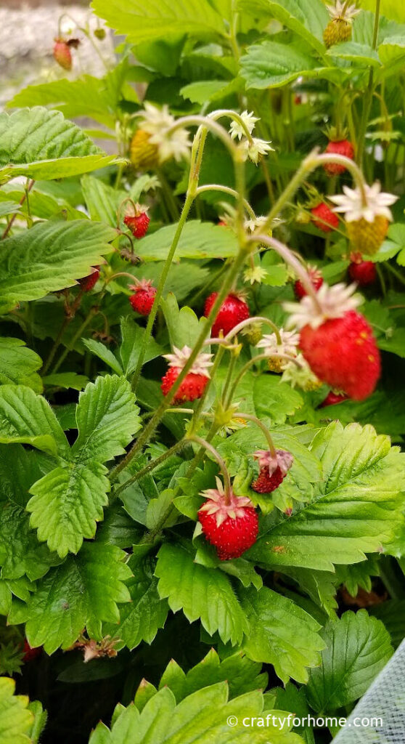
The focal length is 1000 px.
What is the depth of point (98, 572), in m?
0.236
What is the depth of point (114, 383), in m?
0.247
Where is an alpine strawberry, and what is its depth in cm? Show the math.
Position in the image: (228, 522)
Opposite edges: (216, 478), (241, 555)
Size in pixels = √((241 − 216)² + (555 − 478)²) = 81 px
Actual size ≈ 1.8 cm
Distance from the camera = focal length × actual size ÷ size in pixels = 1000 × 1.8 ÷ 81 = 22.2 cm
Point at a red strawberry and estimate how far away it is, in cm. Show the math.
Position in the image: (343, 354)
Opposite edges: (308, 323), (372, 391)
Size in pixels = √((372 − 308)² + (391 − 323)²) = 93 px
Actual size ≈ 1.6 cm
Distance from the camera = focal length × actual size ÷ size in pixels = 1000 × 1.6 ÷ 93 = 17.2 cm
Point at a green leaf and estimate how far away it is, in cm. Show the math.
Position in the image: (77, 597)
Opposite edges: (30, 644), (123, 553)
Size in pixels = √((123 − 30)² + (644 − 553)²) = 130 px
Actual size ≈ 3.1 cm
Distance from the camera = focal length × actual size ÷ size in pixels = 1000 × 3.1 ÷ 130 = 23.8 cm
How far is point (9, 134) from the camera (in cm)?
27.0
